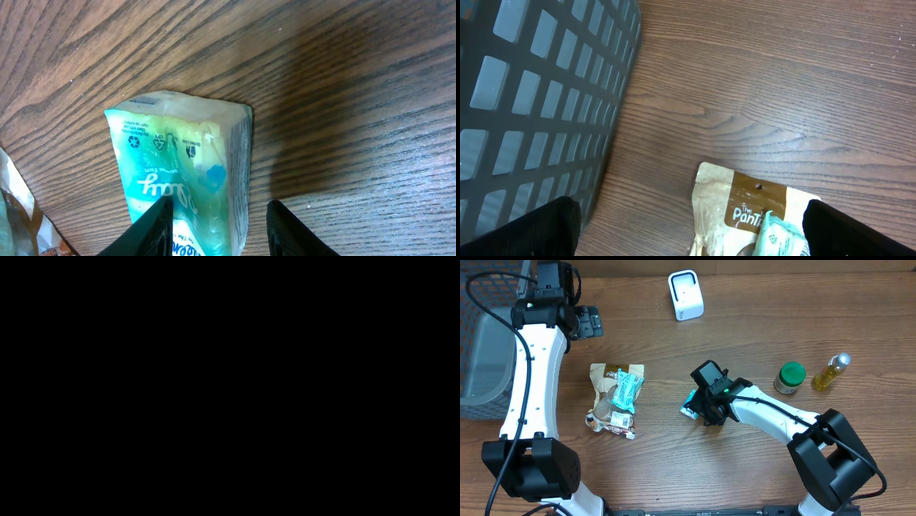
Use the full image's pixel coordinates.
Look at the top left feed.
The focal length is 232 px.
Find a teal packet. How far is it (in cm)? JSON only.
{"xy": [181, 167], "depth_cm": 8.3}
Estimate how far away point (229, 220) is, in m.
0.086
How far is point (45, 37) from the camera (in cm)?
11.4
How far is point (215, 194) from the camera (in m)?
0.080
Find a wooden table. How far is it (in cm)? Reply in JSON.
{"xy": [357, 107], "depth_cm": 7.8}
